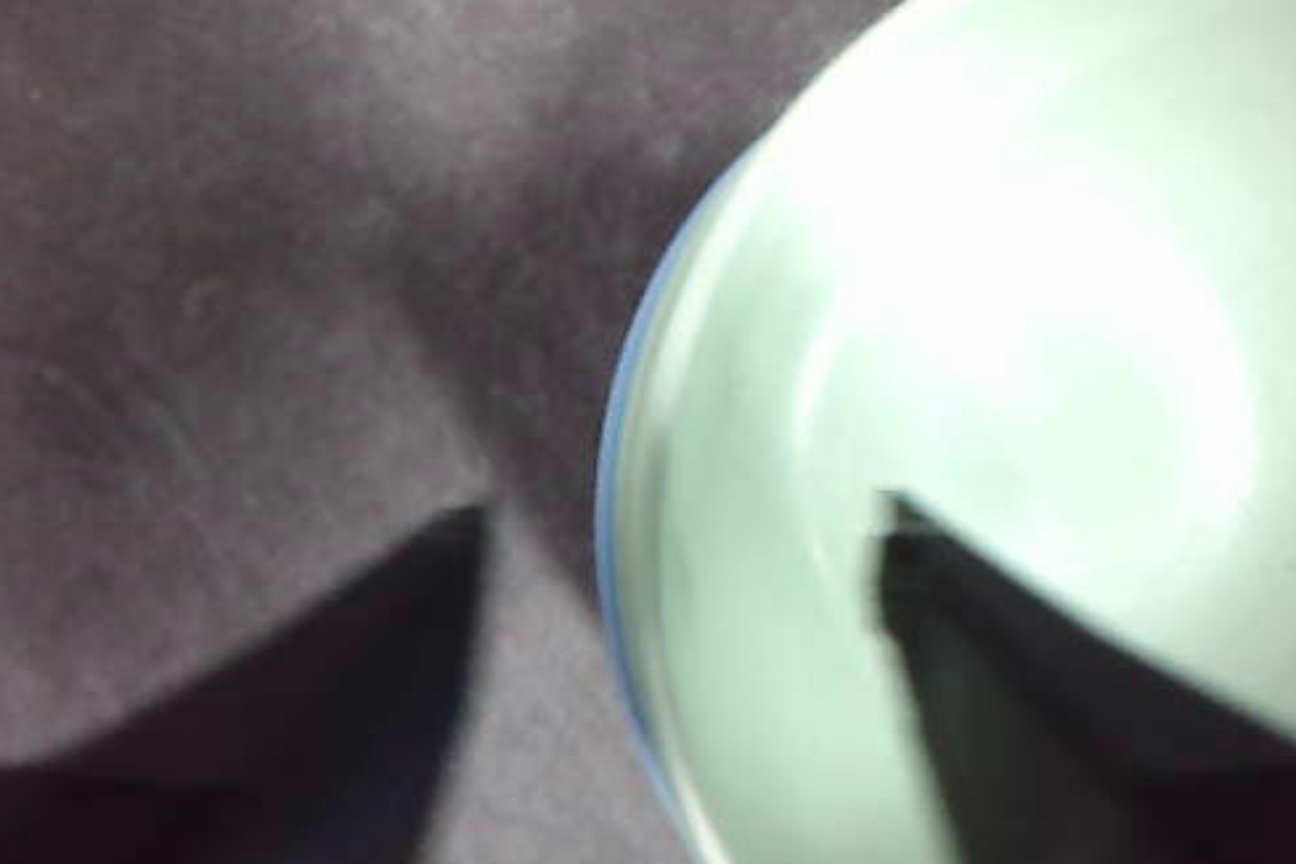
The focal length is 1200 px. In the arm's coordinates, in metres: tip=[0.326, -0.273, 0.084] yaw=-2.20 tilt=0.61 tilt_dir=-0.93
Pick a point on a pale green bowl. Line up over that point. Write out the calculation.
Pale green bowl: at (1122, 261)
Where the gripper would land: (672, 535)
Offset right in the picture ~ 0.086 m
Offset up in the picture ~ 0.047 m
Picture right, in the arm's axes = (cos(yaw), sin(yaw)) = (cos(-2.20), sin(-2.20)) = (-0.589, -0.808)
Picture up, in the arm's axes = (-sin(yaw), cos(yaw)) = (0.808, -0.589)
Move = offset right * picture right + offset up * picture up = 0.086 * (-0.589, -0.808) + 0.047 * (0.808, -0.589) = (-0.013, -0.097) m
Goal = tip + move = (0.326, -0.273) + (-0.013, -0.097) = (0.313, -0.370) m
Length of the move = sqrt((-0.013)**2 + (-0.097)**2) = 0.098 m
Already lined up (within 0.02 m)? 0.098 >= 0.02, so no
